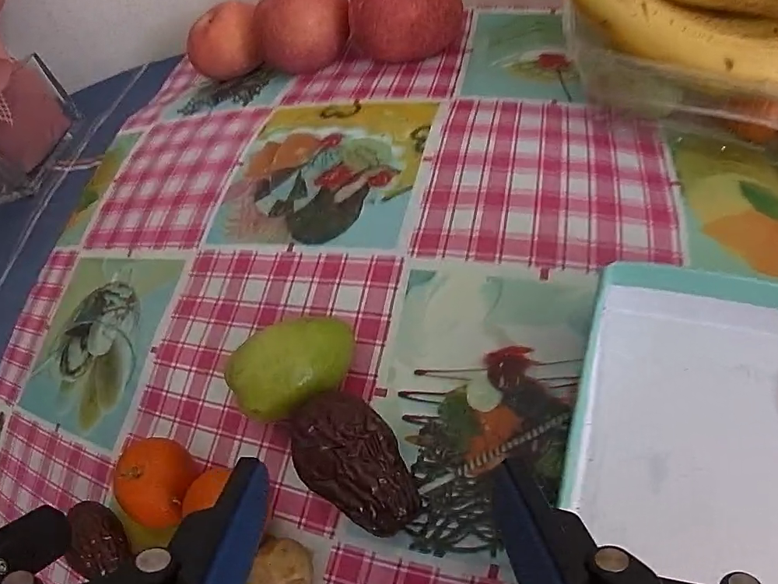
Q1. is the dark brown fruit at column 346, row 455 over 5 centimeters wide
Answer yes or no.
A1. No.

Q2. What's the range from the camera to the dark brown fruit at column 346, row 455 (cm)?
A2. 15.5 centimeters.

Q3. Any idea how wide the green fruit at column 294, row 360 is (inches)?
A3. 1.2 inches.

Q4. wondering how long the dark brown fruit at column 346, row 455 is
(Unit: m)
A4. 0.054 meters.

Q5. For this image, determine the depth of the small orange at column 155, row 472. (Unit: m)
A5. 0.172 meters.

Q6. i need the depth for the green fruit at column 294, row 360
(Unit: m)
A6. 0.171 meters.

